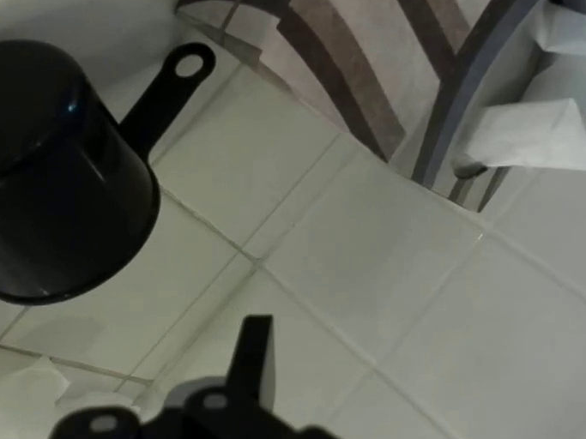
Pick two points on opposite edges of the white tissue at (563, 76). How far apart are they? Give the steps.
Actual span ≈ 5.9 cm
Opposite edges: (539, 167), (581, 14)
Apparent span = √((581 − 539)² + (167 − 14)²) = 159 px
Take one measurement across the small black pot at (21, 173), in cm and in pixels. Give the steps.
Actual span ≈ 9.3 cm
Opposite edges: (39, 304), (42, 42)
Apparent span = √((42 − 39)² + (304 − 42)²) = 262 px
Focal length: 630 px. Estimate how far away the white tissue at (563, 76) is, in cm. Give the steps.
Distance = focal length × actual span / apparent span = 630 × 5.9 / 159 = 23.4 cm
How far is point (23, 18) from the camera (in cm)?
23.5
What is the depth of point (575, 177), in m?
0.398
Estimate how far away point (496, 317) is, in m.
0.385
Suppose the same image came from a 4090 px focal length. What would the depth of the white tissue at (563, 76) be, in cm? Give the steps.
Distance = focal length × actual span / apparent span = 4090 × 5.9 / 159 = 151.8 cm
